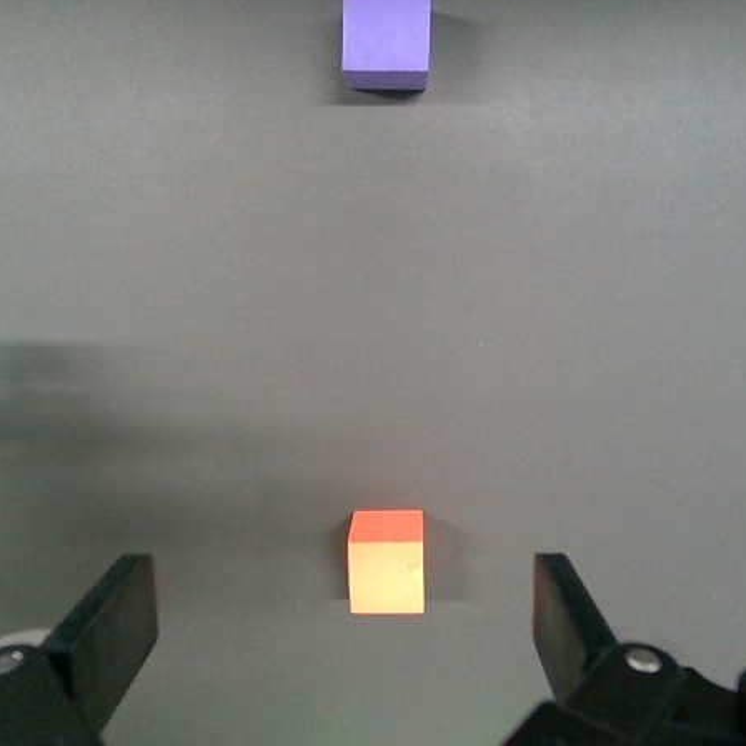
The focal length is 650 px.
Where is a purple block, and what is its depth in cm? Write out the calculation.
Location: (387, 12)
Endpoints: (343, 34), (428, 34)
Apparent size = 428 - 343 = 85 px
Actual size ≈ 5.9 cm
Depth = focal length × actual size / apparent size = 650 × 5.9 / 85 = 45.1 cm
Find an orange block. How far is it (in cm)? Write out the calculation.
Location: (387, 538)
Endpoints: (386, 512), (386, 613)
Apparent size = 613 - 512 = 101 px
Actual size ≈ 8.2 cm
Depth = focal length × actual size / apparent size = 650 × 8.2 / 101 = 52.8 cm
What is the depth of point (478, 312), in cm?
53.3
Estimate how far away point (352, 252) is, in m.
0.53
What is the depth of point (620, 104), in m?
0.50
